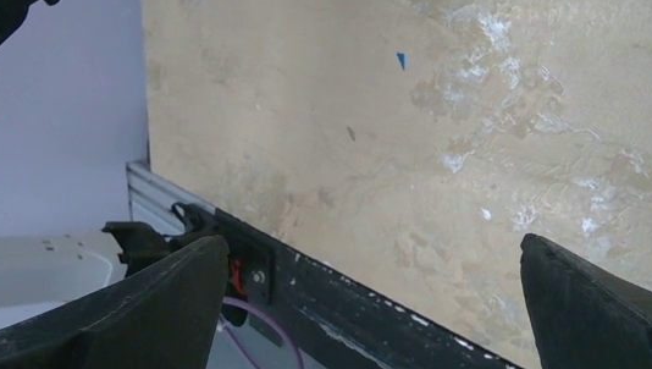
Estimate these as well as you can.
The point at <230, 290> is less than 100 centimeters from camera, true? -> yes
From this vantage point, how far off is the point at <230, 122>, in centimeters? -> 63.9 centimeters
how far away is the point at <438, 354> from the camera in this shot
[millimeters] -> 442 millimeters
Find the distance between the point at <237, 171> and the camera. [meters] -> 0.645 meters
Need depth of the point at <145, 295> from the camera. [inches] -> 4.0 inches
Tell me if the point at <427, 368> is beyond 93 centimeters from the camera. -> no
